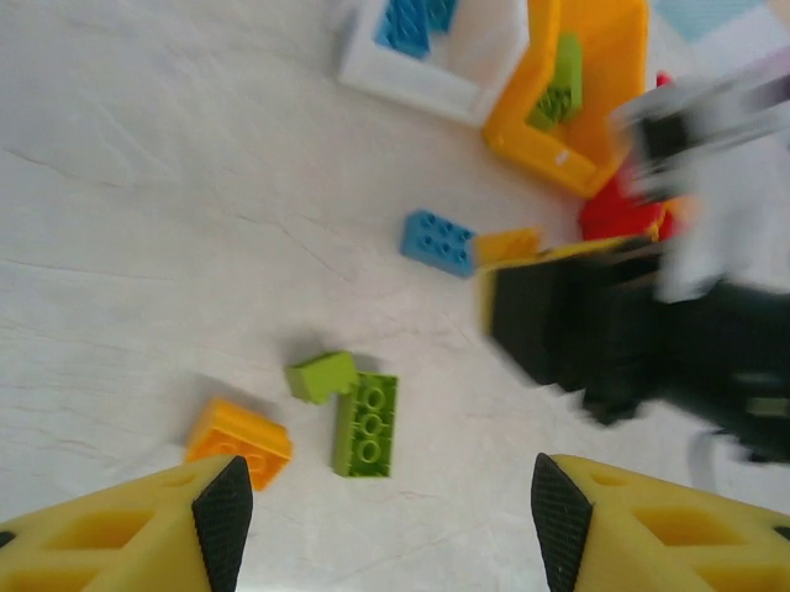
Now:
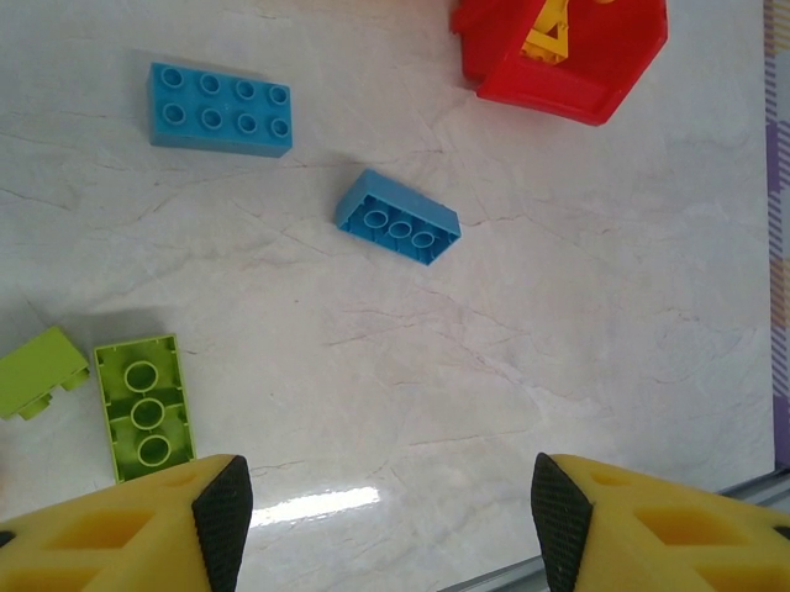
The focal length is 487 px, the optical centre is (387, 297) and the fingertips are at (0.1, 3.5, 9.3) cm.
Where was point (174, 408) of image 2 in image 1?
[385, 427]
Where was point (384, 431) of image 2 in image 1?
[491, 492]
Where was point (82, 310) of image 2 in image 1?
[340, 346]
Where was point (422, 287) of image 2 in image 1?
[533, 393]
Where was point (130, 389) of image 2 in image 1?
[366, 404]
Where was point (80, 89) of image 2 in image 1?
[372, 212]
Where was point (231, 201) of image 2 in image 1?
[432, 300]
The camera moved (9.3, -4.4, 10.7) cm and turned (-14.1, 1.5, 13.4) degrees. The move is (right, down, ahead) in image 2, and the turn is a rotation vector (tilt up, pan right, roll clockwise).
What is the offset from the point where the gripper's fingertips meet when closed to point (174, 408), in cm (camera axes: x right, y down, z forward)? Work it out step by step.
In image 1: (385, 427)
Lens distortion: small
With the camera's turn undone = (385, 427) rotated by (14.1, -1.5, -13.4) degrees = (388, 304)
Parallax in x = 388 − 174 = 214 px
Pixels from centre = 388 − 387 = 1 px
Depth = (focal length × move right − pixels from centre × move ahead) / parallax = (487 × 9.3 − 1 × 10.7) / 214 = (4529.1 − 10.7) / 214 = 4518.4 / 214 = 21.1 cm
Right of the camera = (x − centre x) × depth / focal length = (174 − 387) × 21.1 / 487 = -9.2 cm
Down from the camera = (y − centre y) × depth / focal length = (408 − 297) × 21.1 / 487 = 4.8 cm
Offset = (right, down, depth) − fingertips = (-9.2, 4.8, 21.1) − (0.1, 3.5, 9.3) = (-9.3, 1.3, 11.8) cm
Between the fingers? no
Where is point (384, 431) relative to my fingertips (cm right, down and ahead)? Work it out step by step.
In image 1: (491, 492)
Lens distortion: small
With the camera's turn undone = (491, 492) rotated by (14.1, -1.5, -13.4) degrees = (498, 338)
Parallax in x = 498 − 384 = 114 px
Pixels from centre = 498 − 387 = 111 px
Depth = (focal length × move right − pixels from centre × move ahead) / parallax = (487 × 9.3 − 111 × 10.7) / 114 = (4529.1 − 1187.7) / 114 = 3341.4 / 114 = 29.3 cm
Right of the camera = (x − centre x) × depth / focal length = (384 − 387) × 29.3 / 487 = -0.2 cm
Down from the camera = (y − centre y) × depth / focal length = (431 − 297) × 29.3 / 487 = 8.1 cm
Offset = (right, down, depth) − fingertips = (-0.2, 8.1, 29.3) − (0.1, 3.5, 9.3) = (-0.3, 4.6, 20.0) cm
Between the fingers? no
